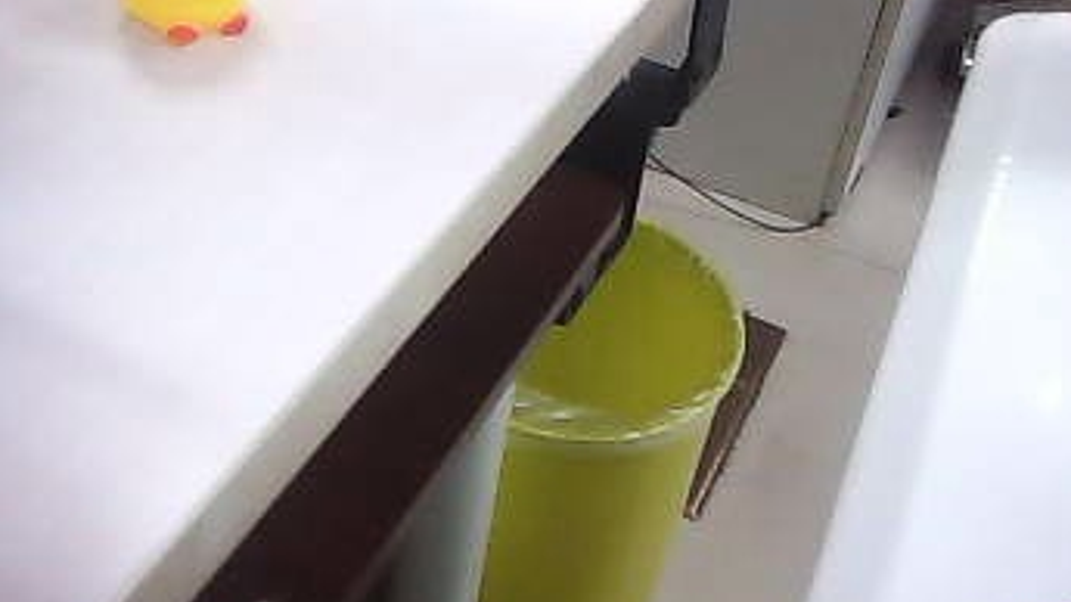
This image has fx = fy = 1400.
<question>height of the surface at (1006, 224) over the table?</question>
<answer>0.0 cm</answer>
